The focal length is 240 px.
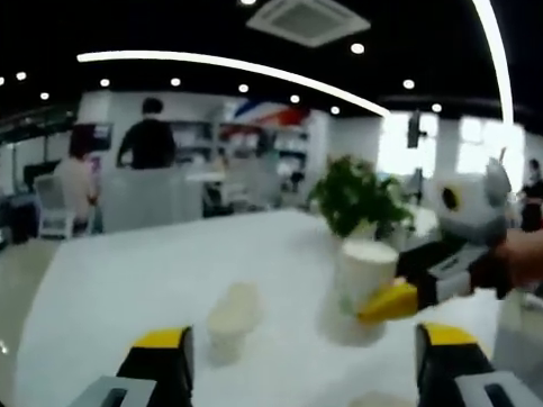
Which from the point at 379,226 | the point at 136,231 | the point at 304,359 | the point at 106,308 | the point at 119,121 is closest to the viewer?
the point at 304,359

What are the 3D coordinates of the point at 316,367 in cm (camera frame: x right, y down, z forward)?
(6.8, 26.6, 32.0)

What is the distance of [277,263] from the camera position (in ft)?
2.355

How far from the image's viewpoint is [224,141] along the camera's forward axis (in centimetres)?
530.1

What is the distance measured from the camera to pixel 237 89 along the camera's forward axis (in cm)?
532.2

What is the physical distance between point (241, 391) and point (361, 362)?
0.208m

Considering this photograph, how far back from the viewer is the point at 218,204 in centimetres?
291.2

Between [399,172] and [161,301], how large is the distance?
5.852 m

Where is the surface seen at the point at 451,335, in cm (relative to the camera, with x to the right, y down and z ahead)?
(7.6, 5.6, 6.9)

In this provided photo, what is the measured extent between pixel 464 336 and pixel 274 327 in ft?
1.352

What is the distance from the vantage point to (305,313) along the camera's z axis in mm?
475

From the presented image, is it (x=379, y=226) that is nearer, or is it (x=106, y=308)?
(x=106, y=308)

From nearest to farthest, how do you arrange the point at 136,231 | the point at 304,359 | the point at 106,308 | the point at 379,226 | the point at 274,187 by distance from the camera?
the point at 304,359
the point at 106,308
the point at 379,226
the point at 136,231
the point at 274,187

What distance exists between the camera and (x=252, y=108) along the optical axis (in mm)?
5614

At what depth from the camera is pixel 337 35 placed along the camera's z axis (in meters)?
2.061

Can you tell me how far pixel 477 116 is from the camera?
3.517 metres

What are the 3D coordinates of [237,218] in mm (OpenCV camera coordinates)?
(-169, 74, 1197)

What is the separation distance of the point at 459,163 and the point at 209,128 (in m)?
5.600

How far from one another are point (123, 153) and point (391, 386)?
8.287ft

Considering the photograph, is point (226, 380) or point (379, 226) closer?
point (226, 380)

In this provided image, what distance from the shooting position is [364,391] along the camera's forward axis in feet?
0.842

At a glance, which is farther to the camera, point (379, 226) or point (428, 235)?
point (379, 226)

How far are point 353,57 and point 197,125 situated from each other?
345.0 centimetres
